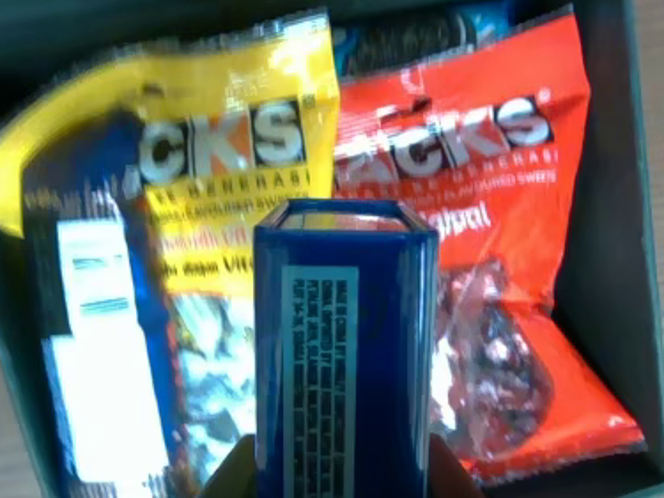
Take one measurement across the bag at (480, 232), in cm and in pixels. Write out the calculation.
Actual span ≈ 14.0 cm
Endpoints: (446, 59), (529, 473)
Apparent span = √((529 − 446)² + (473 − 59)²) = 422 px
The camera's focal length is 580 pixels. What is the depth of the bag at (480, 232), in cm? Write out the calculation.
Depth = focal length × actual span ÷ apparent span = 580 × 14.0 ÷ 422 = 19.2 cm
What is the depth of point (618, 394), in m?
0.206
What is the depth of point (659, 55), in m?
0.254
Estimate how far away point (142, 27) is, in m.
0.159
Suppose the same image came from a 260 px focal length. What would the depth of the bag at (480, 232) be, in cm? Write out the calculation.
Depth = focal length × actual span ÷ apparent span = 260 × 14.0 ÷ 422 = 8.6 cm
